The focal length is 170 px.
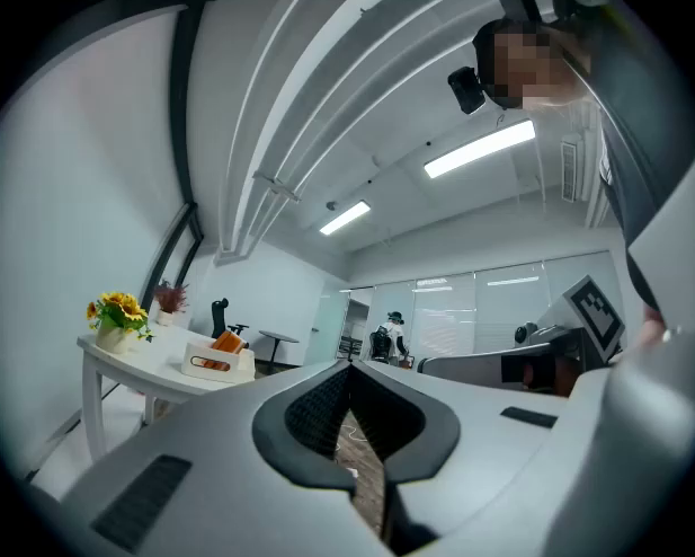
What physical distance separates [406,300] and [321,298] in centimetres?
216.0

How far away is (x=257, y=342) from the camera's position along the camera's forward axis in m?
3.26

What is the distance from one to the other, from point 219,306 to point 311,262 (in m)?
2.48

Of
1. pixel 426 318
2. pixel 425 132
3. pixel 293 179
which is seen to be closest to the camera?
pixel 293 179

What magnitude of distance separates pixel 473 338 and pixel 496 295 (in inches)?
29.66

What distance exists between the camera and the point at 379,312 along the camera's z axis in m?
3.83

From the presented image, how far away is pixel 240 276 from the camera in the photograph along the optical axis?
3.25m

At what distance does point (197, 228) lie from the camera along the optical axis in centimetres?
166.7

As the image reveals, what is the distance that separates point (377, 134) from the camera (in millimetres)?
1795

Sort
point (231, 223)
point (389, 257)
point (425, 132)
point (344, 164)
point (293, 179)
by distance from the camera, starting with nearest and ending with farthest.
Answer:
point (293, 179)
point (425, 132)
point (231, 223)
point (344, 164)
point (389, 257)

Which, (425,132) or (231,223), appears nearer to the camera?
(425,132)

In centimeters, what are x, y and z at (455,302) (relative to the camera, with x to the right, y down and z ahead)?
(185.9, 42.4, 262.7)

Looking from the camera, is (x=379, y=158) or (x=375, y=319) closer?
(x=379, y=158)

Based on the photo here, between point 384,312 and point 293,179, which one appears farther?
point 384,312

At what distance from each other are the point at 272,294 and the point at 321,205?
7.342ft

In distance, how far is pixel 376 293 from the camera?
4.10m

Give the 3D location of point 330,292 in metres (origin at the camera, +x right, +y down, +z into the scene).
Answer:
(-0.465, 0.389, 4.643)

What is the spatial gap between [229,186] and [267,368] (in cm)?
324.2

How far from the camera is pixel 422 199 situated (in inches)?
107.91

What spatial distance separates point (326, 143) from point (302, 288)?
3.57 meters

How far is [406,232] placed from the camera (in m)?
3.98

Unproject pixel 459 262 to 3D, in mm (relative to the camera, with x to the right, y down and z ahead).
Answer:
(2035, -293, 2770)

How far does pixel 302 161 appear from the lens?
3.385 feet
